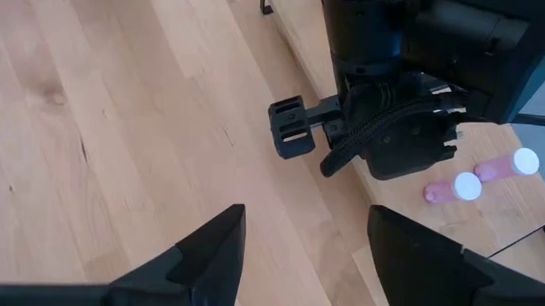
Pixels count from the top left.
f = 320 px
In a horizontally flipped, selfie-style version of this photo, is the bottle located at (519, 163) on the right or left? -> left
In a horizontally flipped, selfie-style version of this photo, is the bottle located at (519, 163) on the left or right? -> left
